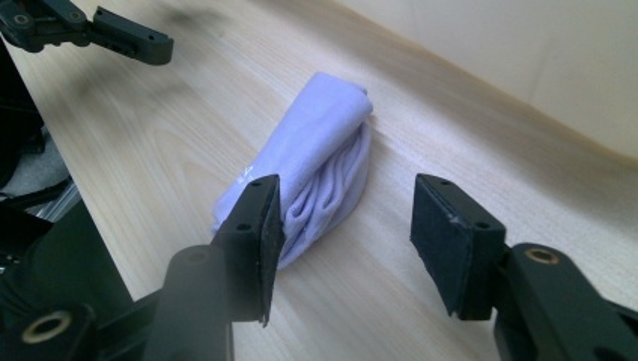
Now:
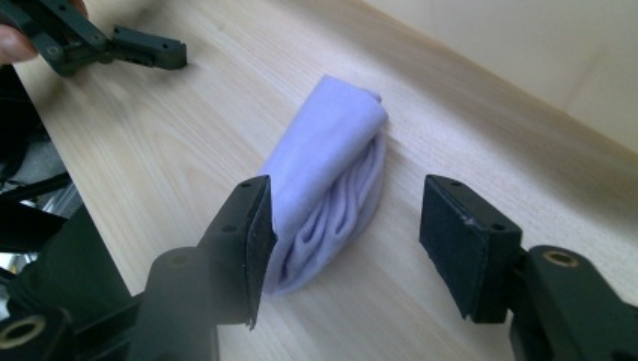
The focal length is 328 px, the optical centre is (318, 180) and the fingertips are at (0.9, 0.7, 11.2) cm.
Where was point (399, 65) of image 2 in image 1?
[385, 67]
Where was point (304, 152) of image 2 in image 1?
[295, 139]
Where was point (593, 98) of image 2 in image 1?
[550, 89]
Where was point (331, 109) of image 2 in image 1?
[321, 100]
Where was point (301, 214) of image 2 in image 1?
[292, 192]
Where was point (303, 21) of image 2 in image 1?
[298, 29]
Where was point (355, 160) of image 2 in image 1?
[343, 146]
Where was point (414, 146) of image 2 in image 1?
[397, 138]
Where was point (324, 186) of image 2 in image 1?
[314, 167]
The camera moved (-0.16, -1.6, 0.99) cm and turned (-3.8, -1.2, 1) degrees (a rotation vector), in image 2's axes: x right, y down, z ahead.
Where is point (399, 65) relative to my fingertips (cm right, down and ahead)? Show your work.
In image 1: (385, 67)
Lens distortion: small
Without the rotation = (385, 67) rotated by (3.8, 1.2, -1) degrees = (392, 40)
Disparity in y = 40 - 65 = -25 px
Pixels from centre = 40 - 180 = -140 px
Depth = (focal length * move down - pixels from centre * move ahead) / disparity = (328 * (-1.6) - (-140) * 0.99) / (-25) = (-524.8 - (-138.6)) / (-25) = -386.2 / (-25) = 15.4 cm
Right of the camera = (x - centre x) * depth / focal length = (399 - 318) * 15.4 / 328 = 3.8 cm
Down from the camera = (y - centre y) * depth / focal length = (65 - 180) * 15.4 / 328 = -5.4 cm
From the fingertips = (right, down, depth) - fingertips = (3.8, -5.4, 15.4) - (0.9, 0.7, 11.2) = (2.9, -6.1, 4.2) cm
If I closed now, would that point be between the fingertips? no
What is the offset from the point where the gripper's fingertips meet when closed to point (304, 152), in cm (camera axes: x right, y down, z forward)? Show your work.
In image 1: (295, 139)
Lens distortion: small
Without the rotation = (295, 139) rotated by (3.8, 1.2, -1) degrees = (301, 117)
Disparity in y = 117 - 152 = -35 px
Pixels from centre = 117 - 180 = -63 px
Depth = (focal length * move down - pixels from centre * move ahead) / disparity = (328 * (-1.6) - (-63) * 0.99) / (-35) = (-524.8 - (-62.37)) / (-35) = -462.43 / (-35) = 13.2 cm
Right of the camera = (x - centre x) * depth / focal length = (304 - 318) * 13.2 / 328 = -0.6 cm
Down from the camera = (y - centre y) * depth / focal length = (152 - 180) * 13.2 / 328 = -1.1 cm
From the fingertips = (right, down, depth) - fingertips = (-0.6, -1.1, 13.2) - (0.9, 0.7, 11.2) = (-1.5, -1.8, 2.0) cm
If I closed now, would that point be between the fingertips? no
